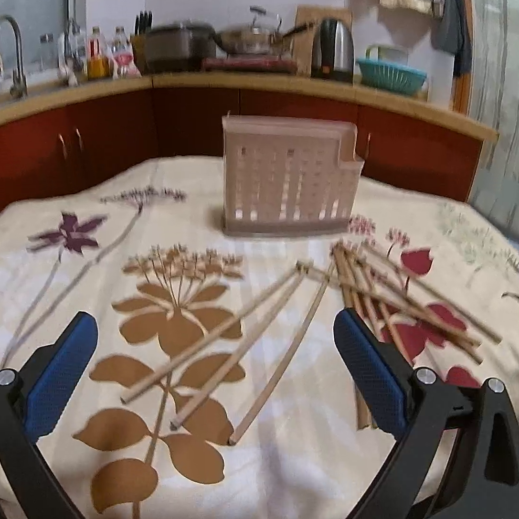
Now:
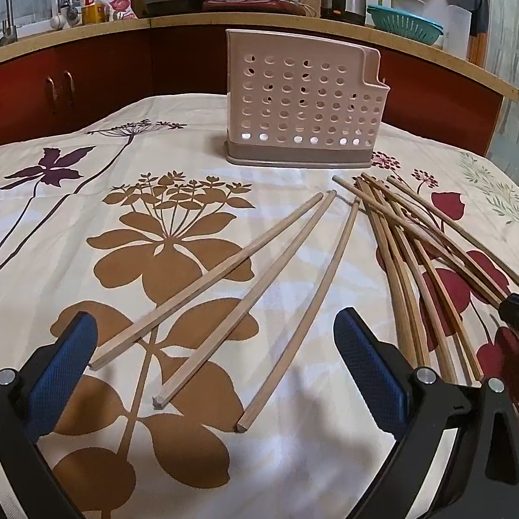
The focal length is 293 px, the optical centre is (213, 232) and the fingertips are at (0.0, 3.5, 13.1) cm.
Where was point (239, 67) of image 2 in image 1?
[233, 156]
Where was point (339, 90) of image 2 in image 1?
[318, 171]
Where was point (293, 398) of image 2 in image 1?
[270, 422]
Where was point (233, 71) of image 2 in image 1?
[228, 158]
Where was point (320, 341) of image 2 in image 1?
[293, 380]
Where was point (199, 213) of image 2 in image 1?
[200, 284]
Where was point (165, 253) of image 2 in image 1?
[175, 318]
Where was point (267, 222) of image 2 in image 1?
[255, 290]
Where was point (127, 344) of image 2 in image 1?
[149, 386]
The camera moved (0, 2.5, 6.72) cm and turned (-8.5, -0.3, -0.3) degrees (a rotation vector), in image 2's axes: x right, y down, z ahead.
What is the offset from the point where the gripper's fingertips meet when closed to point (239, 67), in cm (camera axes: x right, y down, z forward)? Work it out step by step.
In image 1: (233, 156)
Lens distortion: too large to triangulate
Estimated depth ≈ 25.1 cm
Right of the camera ≈ 2.5 cm
Down from the camera ≈ -16.0 cm
From the fingertips = (right, down, depth) − fingertips = (2.5, -16.0, 25.1) − (0.0, 3.5, 13.1) = (2.5, -19.5, 12.0) cm
Between the fingers? no
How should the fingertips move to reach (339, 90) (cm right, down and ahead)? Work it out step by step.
In image 1: (318, 171)
Lens distortion: too large to triangulate
Estimated depth ≈ 25.9 cm
Right of the camera ≈ 13.2 cm
Down from the camera ≈ -14.9 cm
From the fingertips = (right, down, depth) − fingertips = (13.2, -14.9, 25.9) − (0.0, 3.5, 13.1) = (13.2, -18.4, 12.8) cm
Between the fingers? no
